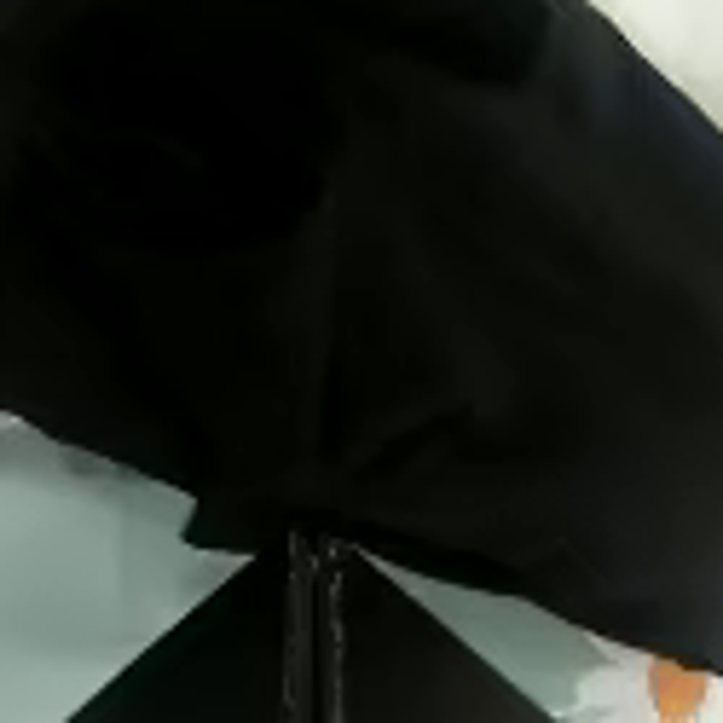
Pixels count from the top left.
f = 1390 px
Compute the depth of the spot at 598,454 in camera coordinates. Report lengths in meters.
0.435
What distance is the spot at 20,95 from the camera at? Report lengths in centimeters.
29.3
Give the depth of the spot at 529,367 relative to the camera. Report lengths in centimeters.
41.1
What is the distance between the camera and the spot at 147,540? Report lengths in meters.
0.321
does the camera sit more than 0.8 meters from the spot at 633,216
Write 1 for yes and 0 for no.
0
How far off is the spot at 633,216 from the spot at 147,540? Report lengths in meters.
0.201
